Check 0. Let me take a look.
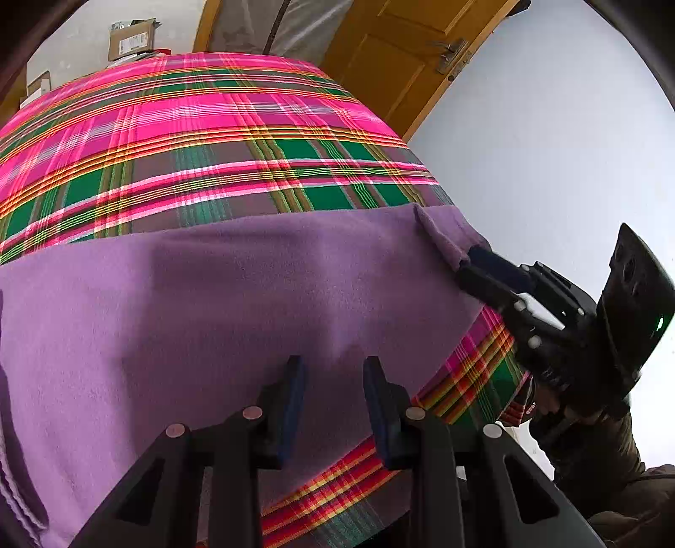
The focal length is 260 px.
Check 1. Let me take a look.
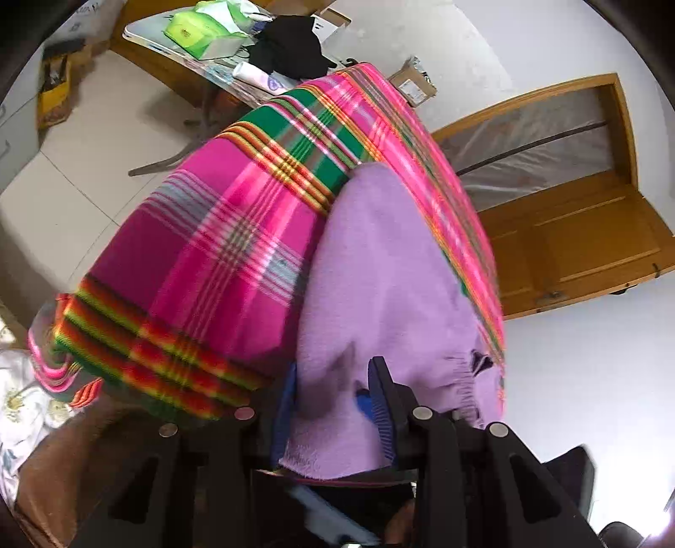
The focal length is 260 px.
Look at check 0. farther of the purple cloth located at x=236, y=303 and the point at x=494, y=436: purple cloth located at x=236, y=303
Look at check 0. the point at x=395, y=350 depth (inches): 6.3
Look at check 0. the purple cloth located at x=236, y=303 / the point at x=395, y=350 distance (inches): 4.0
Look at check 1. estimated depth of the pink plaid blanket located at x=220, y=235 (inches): 4.8
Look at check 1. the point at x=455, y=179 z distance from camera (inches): 24.4
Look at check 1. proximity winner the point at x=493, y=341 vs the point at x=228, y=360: point at x=228, y=360
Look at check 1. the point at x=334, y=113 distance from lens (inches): 9.2
